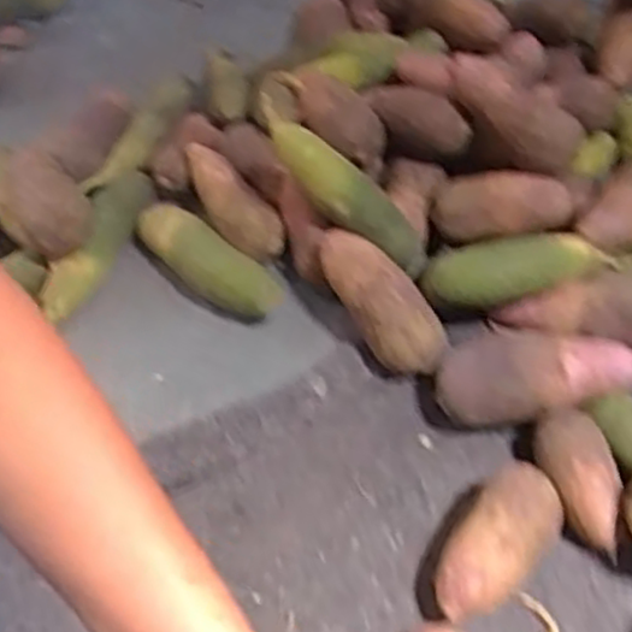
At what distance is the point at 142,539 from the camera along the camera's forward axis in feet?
1.165

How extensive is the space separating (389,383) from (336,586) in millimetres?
201

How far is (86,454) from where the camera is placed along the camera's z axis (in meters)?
0.359

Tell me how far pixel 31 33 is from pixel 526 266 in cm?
79.6

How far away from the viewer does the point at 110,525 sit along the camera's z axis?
354 mm

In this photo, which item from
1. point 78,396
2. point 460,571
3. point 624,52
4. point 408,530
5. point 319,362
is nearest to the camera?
point 78,396

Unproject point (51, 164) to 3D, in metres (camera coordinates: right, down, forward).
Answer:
(-0.278, -0.161, 0.886)

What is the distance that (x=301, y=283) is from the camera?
0.905 metres

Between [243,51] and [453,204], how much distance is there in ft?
1.530

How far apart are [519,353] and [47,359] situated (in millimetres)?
484

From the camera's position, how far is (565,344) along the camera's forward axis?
0.732m

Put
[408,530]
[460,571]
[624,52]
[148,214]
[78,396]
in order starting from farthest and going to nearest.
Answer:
[624,52]
[148,214]
[408,530]
[460,571]
[78,396]

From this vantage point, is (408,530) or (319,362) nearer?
(408,530)

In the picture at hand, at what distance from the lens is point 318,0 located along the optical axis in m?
1.254

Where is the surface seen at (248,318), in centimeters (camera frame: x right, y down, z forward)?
(-6.9, 0.1, 87.1)

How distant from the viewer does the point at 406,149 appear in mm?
929

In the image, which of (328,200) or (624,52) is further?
(624,52)

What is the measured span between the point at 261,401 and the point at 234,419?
32 mm

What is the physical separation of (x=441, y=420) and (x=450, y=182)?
269 mm

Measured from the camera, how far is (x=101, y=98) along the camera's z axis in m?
1.044

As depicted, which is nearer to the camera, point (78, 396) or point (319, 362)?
point (78, 396)

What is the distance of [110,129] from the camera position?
1020 millimetres

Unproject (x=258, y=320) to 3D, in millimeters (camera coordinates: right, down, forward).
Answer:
(-58, 3, 864)
